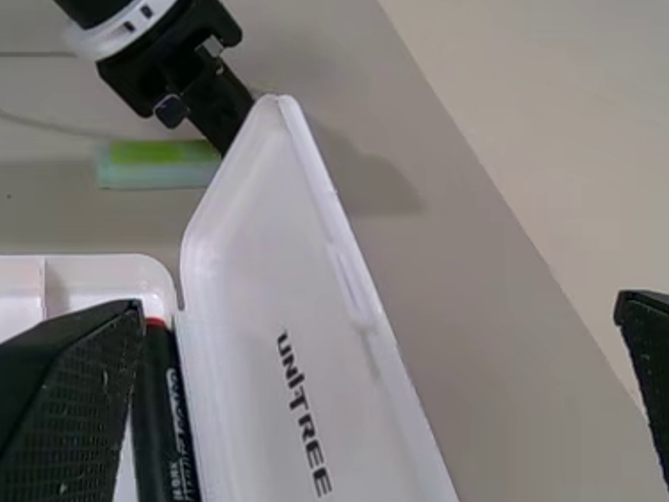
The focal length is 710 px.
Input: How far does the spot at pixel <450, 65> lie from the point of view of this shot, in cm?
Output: The spot at pixel <450, 65> is at a depth of 50.6 cm.
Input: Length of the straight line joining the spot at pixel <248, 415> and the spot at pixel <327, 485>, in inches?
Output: The segment joining the spot at pixel <248, 415> and the spot at pixel <327, 485> has a length of 2.1 in.
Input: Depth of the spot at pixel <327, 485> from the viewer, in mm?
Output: Relative to the camera, the spot at pixel <327, 485> sits at a depth of 175 mm.
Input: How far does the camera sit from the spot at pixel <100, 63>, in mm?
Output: From the viewpoint of this photo, the spot at pixel <100, 63> is 293 mm away.
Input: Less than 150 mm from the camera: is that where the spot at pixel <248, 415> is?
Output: no
